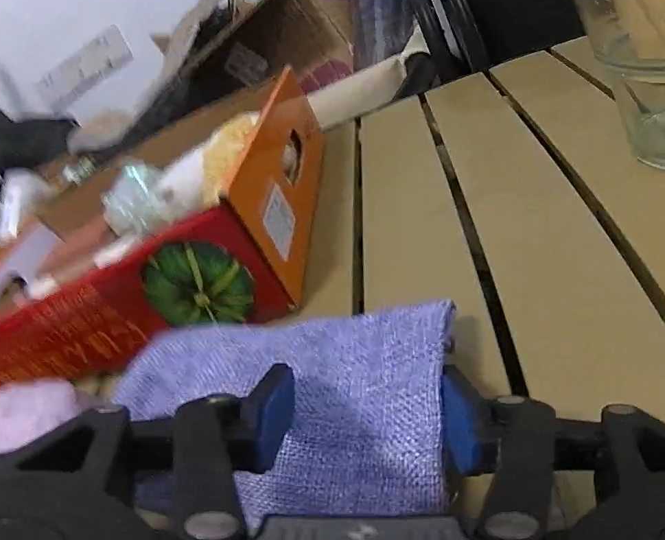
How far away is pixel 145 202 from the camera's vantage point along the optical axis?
1.323ft

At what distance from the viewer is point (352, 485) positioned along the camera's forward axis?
0.126 metres

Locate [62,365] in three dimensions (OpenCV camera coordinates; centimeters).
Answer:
(-16.9, 6.0, 28.4)

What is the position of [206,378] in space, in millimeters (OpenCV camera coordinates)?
(-43, 37, 169)

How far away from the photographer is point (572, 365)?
6.03 inches

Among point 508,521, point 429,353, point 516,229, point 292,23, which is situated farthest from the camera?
point 292,23

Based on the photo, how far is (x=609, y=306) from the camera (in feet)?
0.532

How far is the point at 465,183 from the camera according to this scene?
269 mm

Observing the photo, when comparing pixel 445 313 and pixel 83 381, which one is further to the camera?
pixel 83 381

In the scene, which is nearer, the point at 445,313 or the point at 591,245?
the point at 445,313

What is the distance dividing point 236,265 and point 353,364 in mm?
97

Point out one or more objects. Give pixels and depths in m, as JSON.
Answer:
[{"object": "lavender woven cloth", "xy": [355, 398], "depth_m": 0.143}, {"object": "tan slatted wooden table", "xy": [602, 241], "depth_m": 0.188}]

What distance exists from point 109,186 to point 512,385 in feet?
1.397

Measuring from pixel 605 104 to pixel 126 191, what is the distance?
0.369 metres

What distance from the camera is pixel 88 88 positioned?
0.986m

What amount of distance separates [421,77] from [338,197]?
18.3cm

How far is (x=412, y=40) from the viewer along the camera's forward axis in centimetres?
47.6

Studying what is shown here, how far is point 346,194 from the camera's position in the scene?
327 mm
